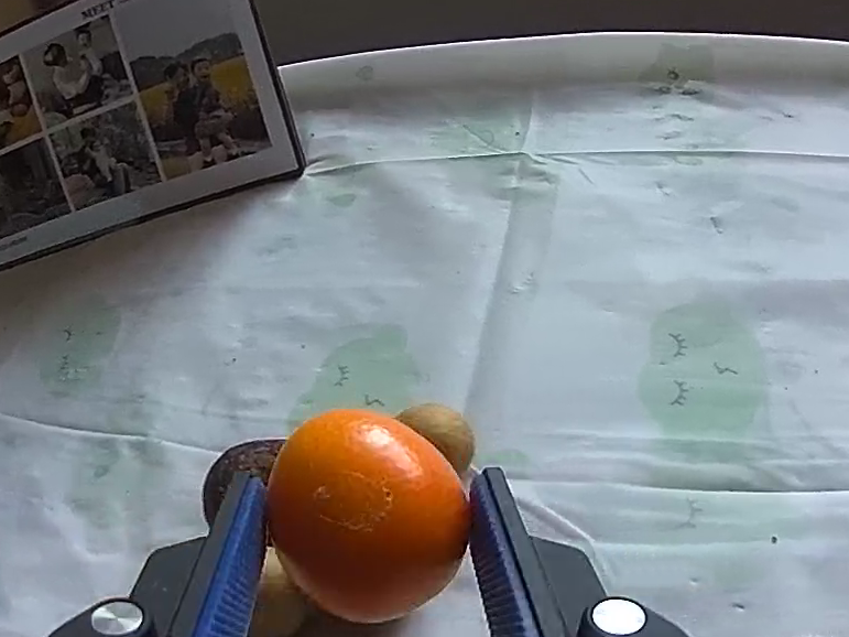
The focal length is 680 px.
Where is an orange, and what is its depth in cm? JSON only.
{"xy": [370, 511], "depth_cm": 11.2}
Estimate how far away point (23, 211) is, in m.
0.395
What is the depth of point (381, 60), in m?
0.422
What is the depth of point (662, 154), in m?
0.306
